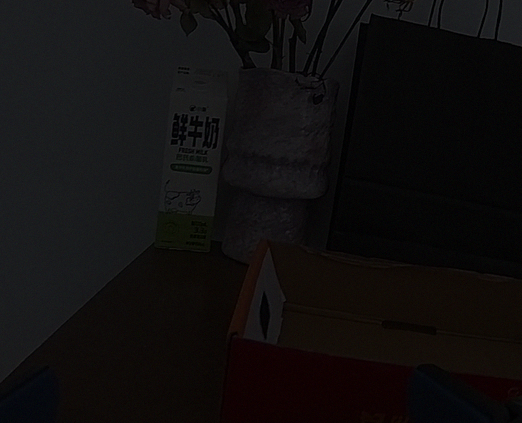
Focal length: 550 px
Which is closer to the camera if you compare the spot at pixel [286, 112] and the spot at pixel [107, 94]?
The spot at pixel [286, 112], it seems.
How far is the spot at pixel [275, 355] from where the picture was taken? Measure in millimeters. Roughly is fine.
Maybe 310 mm.
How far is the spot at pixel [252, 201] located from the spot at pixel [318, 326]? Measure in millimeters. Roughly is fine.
Around 194 mm.
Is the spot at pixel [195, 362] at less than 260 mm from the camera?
no
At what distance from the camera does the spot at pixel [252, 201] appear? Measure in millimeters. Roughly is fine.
Roughly 650 mm from the viewpoint.
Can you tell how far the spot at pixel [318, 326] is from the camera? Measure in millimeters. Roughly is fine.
The camera is 510 mm from the spot at pixel [318, 326].
